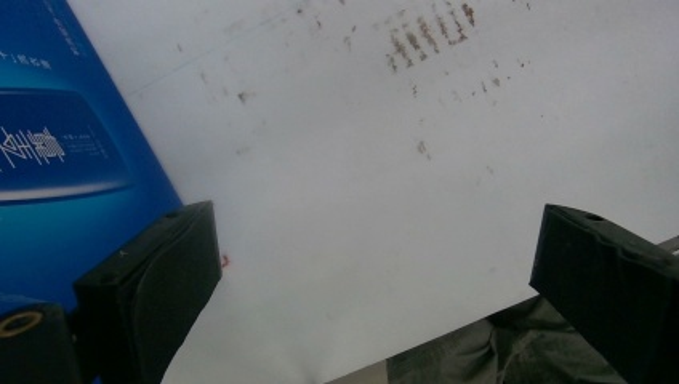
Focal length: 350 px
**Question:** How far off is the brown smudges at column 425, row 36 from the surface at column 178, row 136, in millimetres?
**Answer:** 205 mm

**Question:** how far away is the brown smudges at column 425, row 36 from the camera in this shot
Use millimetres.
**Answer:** 259 mm

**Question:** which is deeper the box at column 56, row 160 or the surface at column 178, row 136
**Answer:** The surface at column 178, row 136

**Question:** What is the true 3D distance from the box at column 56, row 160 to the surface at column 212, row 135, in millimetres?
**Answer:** 108 mm

